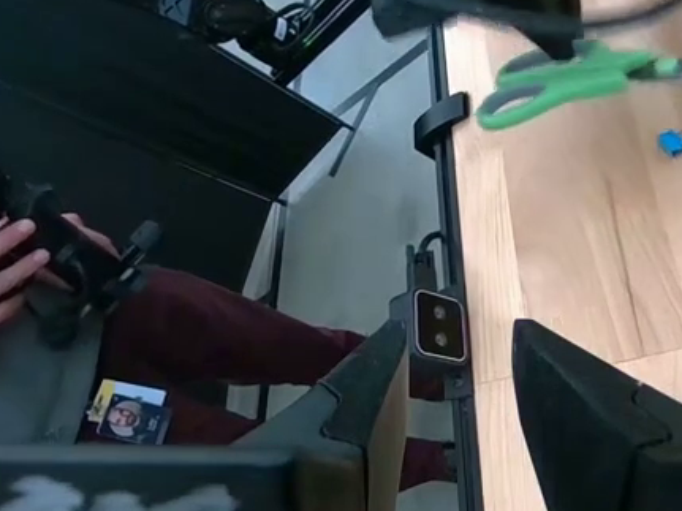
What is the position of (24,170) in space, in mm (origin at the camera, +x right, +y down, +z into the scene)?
(-1070, -293, 1896)

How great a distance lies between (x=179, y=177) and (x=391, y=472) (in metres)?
2.29

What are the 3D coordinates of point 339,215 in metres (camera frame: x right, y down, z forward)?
(0.002, -0.157, 2.055)

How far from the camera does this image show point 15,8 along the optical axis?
1617mm

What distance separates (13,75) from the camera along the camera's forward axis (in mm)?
1787

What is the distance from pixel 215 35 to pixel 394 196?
1203 millimetres

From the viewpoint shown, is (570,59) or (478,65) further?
(478,65)

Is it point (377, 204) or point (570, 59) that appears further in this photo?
point (377, 204)

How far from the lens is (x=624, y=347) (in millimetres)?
254

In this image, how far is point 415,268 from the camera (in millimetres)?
353

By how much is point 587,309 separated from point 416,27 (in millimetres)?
178

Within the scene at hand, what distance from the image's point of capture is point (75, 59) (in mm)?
1776

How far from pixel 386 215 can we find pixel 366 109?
58.8 cm

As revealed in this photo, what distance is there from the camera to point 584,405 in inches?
2.61

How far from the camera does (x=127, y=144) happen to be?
6.858 feet

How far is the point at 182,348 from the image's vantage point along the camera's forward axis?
2.667 ft

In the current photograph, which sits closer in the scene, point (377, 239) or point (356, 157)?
point (377, 239)

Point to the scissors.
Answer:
(595,73)

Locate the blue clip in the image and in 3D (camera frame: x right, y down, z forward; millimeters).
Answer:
(674,138), at (184, -65, 259)
